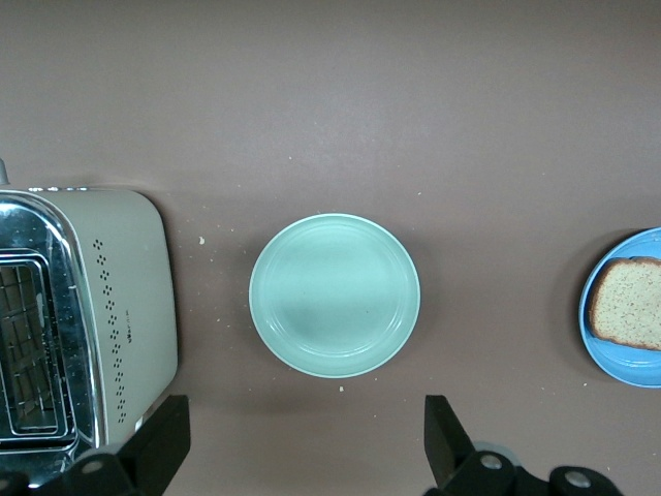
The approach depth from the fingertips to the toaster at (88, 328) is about 14.7 centimeters.
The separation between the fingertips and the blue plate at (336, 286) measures 31.9 centimeters.
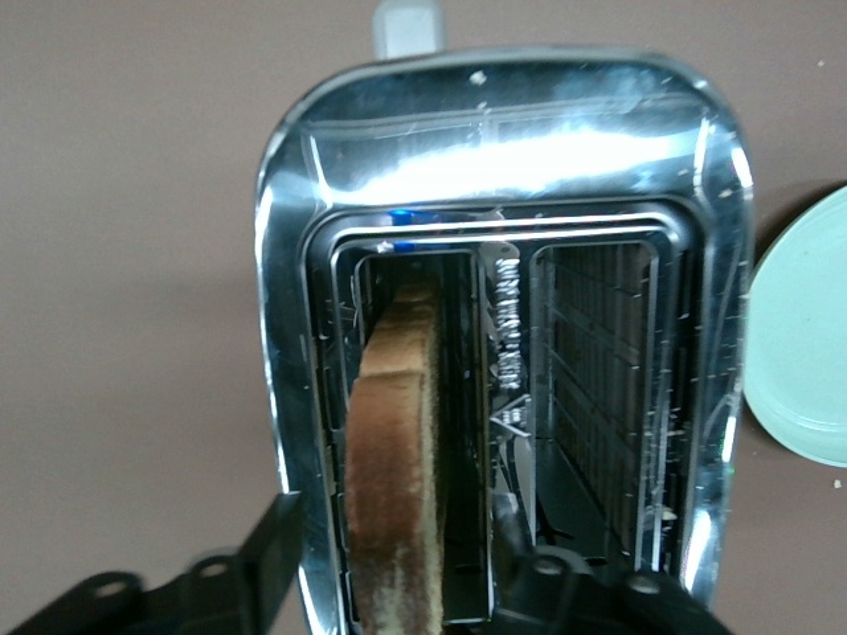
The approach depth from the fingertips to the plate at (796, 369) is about 18.5 centimeters.
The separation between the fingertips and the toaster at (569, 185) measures 11.4 centimeters.
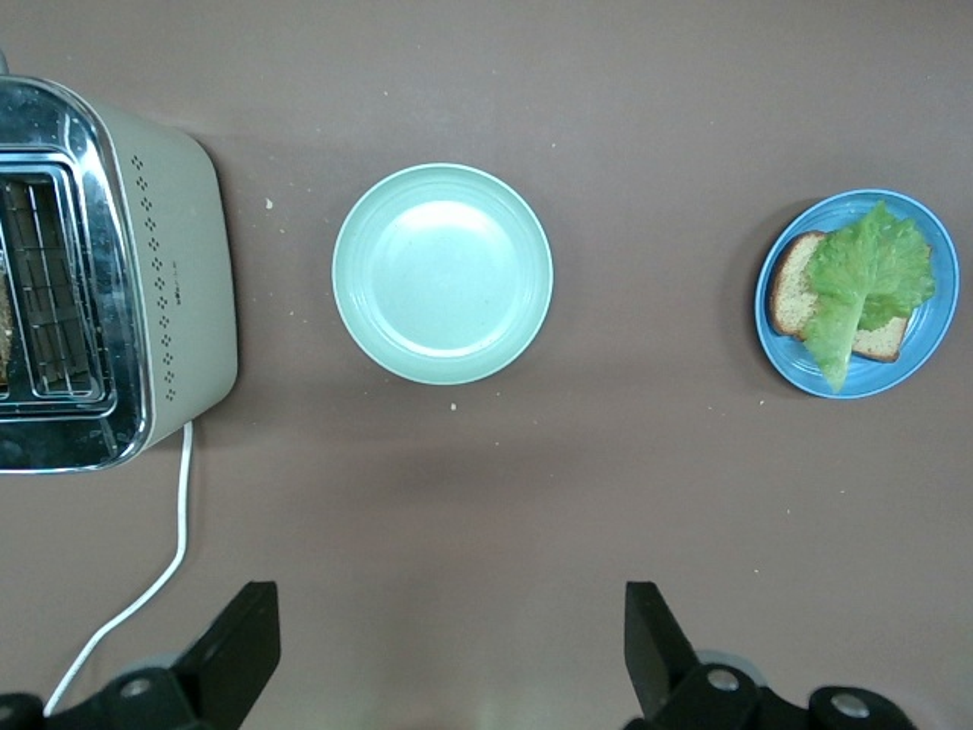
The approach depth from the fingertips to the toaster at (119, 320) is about 21.4 centimeters.
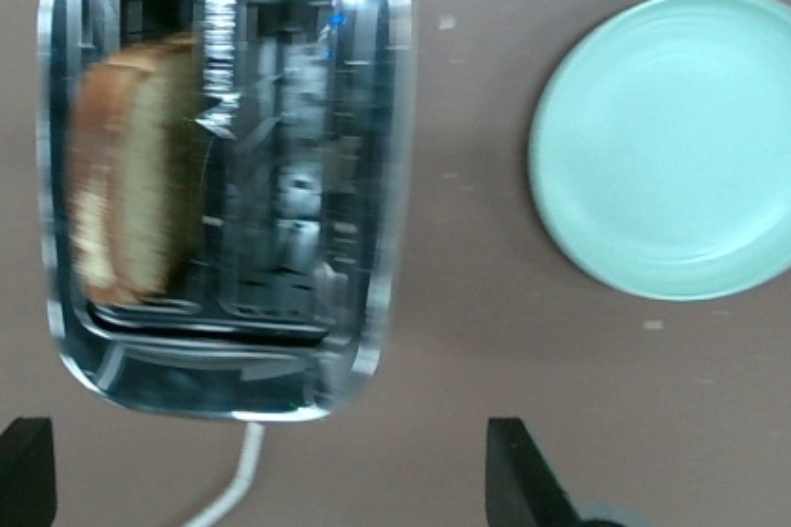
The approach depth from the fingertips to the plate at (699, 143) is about 31.4 centimeters.
